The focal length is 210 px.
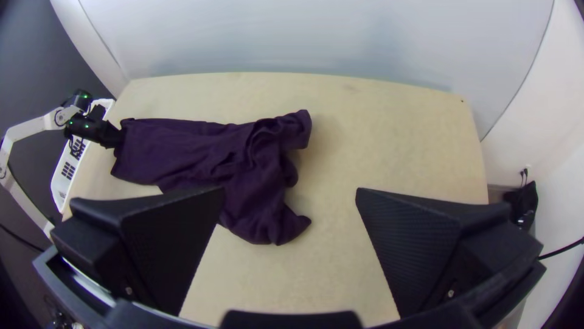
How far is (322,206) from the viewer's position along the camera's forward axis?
12.54 inches

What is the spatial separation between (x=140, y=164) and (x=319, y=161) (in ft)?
1.377

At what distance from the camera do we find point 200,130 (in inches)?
16.69

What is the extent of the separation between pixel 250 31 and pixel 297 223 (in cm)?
53.3

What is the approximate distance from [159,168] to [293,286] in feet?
1.172

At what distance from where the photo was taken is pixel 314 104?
0.435 meters

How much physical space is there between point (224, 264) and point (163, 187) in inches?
7.98

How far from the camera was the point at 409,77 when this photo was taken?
0.529 meters

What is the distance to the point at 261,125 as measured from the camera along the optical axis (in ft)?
1.045

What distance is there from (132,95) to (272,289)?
797mm

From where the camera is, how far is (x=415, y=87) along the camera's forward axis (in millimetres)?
419

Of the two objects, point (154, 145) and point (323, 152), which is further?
point (154, 145)

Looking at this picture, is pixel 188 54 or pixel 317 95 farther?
pixel 188 54

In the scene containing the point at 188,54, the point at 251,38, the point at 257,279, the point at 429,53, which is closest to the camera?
the point at 257,279

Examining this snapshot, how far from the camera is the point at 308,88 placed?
0.465 metres

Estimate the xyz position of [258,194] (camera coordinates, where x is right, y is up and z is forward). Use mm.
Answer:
(-49, -78, 293)

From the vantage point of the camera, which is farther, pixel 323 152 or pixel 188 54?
pixel 188 54

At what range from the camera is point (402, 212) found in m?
0.066

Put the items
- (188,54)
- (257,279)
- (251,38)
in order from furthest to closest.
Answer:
(188,54) > (251,38) > (257,279)

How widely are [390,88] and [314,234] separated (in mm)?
351

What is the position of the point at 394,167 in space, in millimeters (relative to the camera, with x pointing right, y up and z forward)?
(177, -48, 331)

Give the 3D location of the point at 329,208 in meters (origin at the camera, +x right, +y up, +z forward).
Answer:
(0.058, -0.108, 0.315)

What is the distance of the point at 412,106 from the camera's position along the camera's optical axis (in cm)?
39.2
